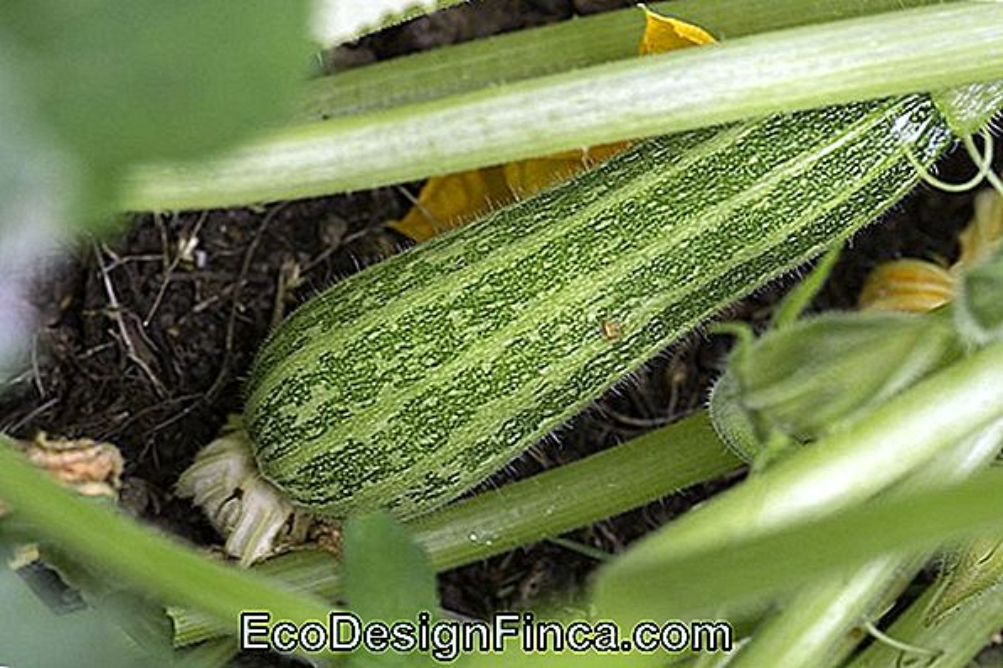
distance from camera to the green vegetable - 66.8 cm
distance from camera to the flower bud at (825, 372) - 54.0 cm
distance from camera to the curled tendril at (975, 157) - 64.2 cm
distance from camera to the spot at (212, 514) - 72.6 cm
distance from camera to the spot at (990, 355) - 53.4 cm
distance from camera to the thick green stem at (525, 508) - 70.4 cm
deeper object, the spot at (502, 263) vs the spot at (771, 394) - The spot at (502, 263)
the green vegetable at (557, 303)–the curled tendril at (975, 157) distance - 11.6 cm
